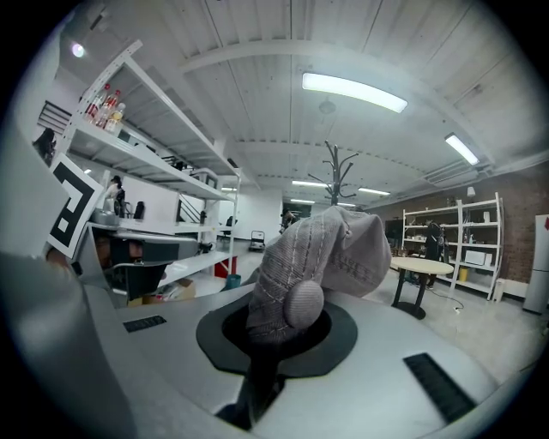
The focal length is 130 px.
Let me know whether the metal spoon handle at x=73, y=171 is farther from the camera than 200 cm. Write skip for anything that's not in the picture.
skip

What's the z-distance of point x=309, y=165 from the camera? No need to be exact.
~341 cm.

In three-dimensional space, how far apart are point x=290, y=315 and point x=259, y=148? No need to be exact.
~299 cm.

Quick one: depth of the rack at x=337, y=176? No need to be exact. Write skip for anything that's not in the picture.
~81 cm.

Point to any cap, then give the depth in cm. Write skip for anything that's not in the picture.
x=322, y=261, 7 cm

